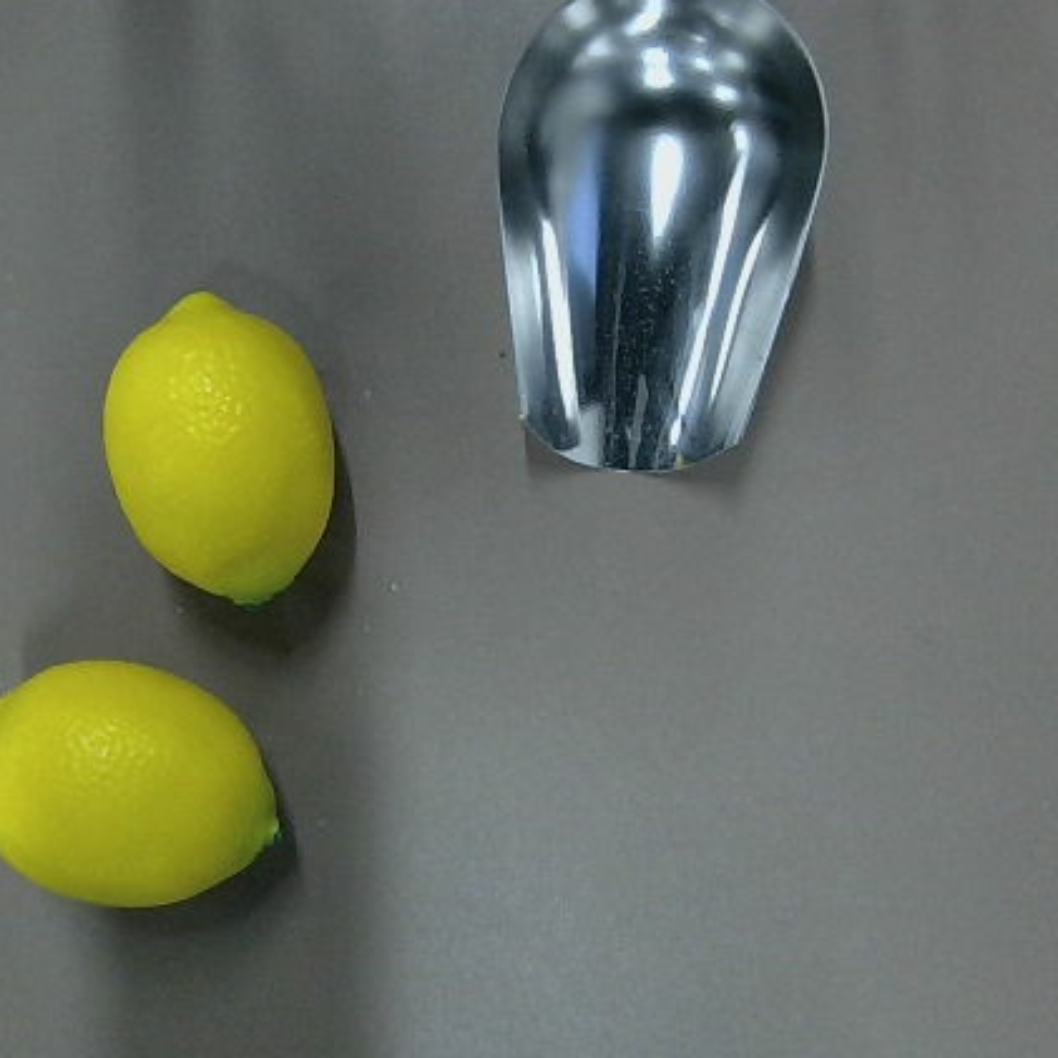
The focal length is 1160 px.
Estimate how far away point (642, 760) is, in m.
0.382
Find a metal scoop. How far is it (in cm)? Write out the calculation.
Pixel: (662, 129)
Endpoints: (498, 160), (823, 160)
Span in pixels = 823 − 498 = 325 px
Actual span ≈ 9.8 cm
Depth = focal length × actual span / span in pixels = 1160 × 9.8 / 325 = 35.0 cm
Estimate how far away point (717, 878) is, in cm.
38.1
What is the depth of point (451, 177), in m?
0.388
